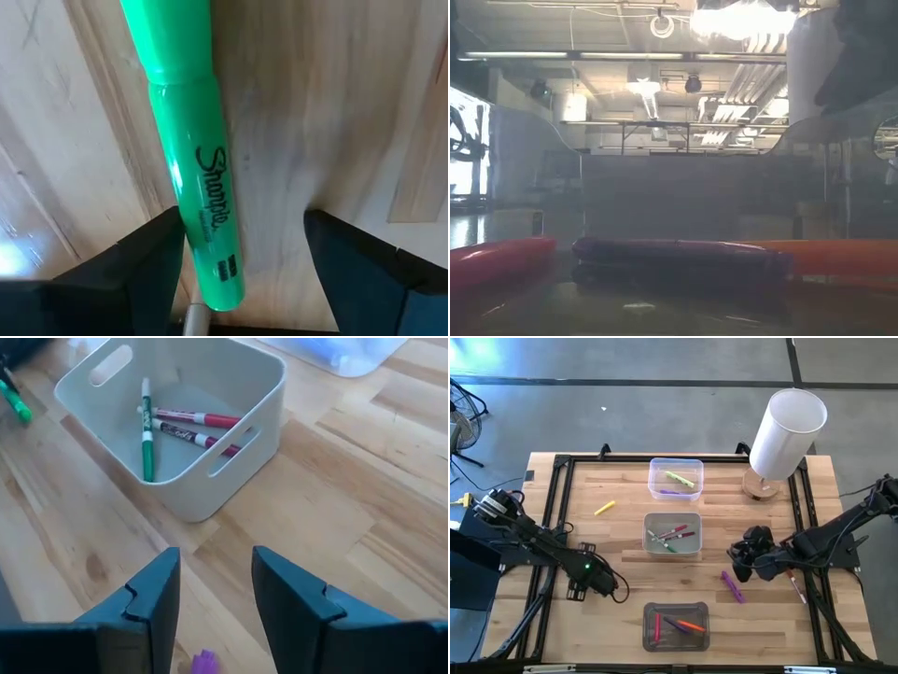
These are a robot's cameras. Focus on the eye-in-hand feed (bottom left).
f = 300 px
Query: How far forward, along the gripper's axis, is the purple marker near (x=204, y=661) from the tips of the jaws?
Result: 6.1 centimetres.
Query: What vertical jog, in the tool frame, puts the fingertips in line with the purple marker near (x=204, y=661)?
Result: Down by 11.7 centimetres.
